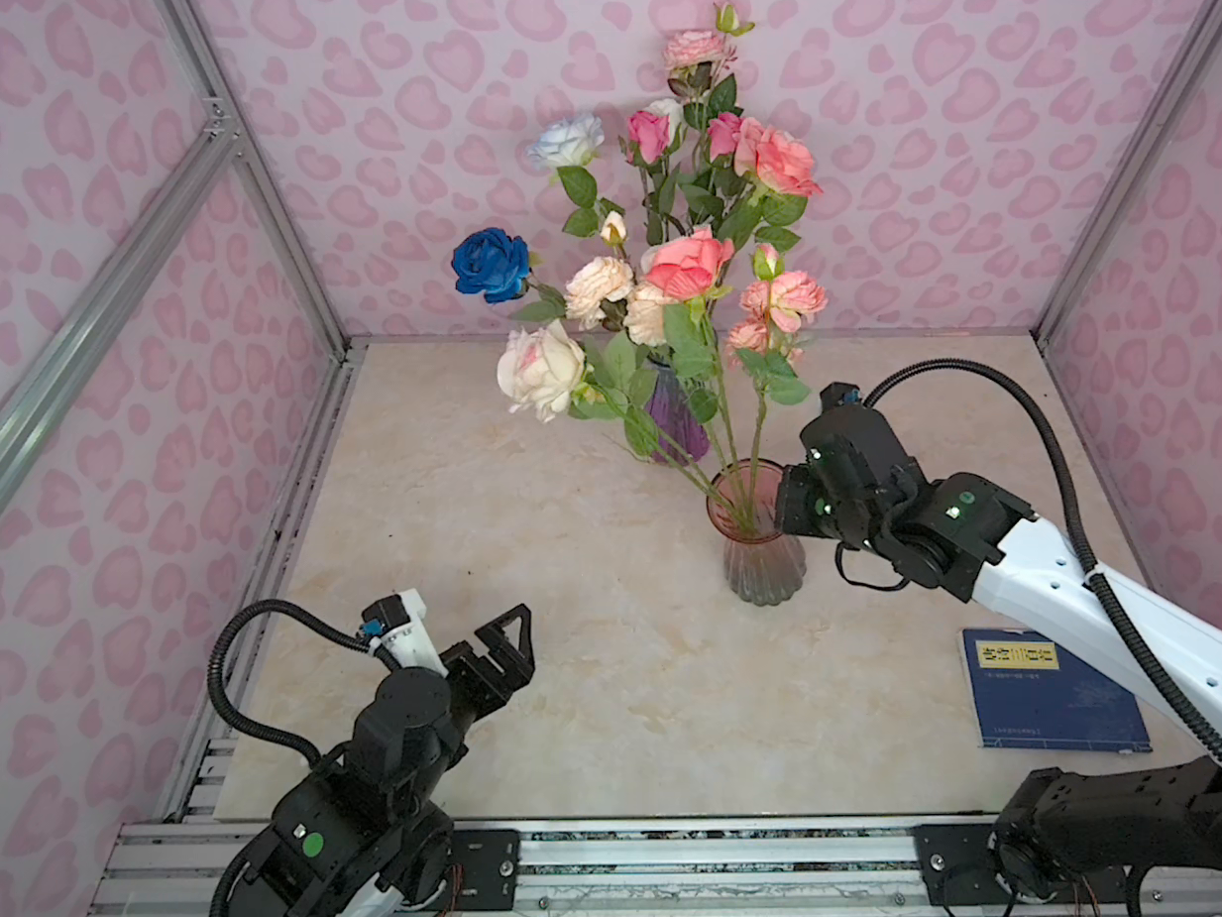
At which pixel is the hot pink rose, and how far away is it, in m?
(722, 132), 0.828 m
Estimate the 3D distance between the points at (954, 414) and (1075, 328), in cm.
27.1
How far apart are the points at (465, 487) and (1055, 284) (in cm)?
97.7
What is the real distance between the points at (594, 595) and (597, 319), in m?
0.410
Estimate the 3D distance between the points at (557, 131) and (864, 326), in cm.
67.4
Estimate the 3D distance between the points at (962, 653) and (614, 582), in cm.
42.8
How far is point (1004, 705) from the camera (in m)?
0.847
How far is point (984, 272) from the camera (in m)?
1.181
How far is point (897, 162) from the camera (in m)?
1.029
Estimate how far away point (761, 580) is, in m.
0.864
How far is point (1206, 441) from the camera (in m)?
0.927
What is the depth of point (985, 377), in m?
0.653
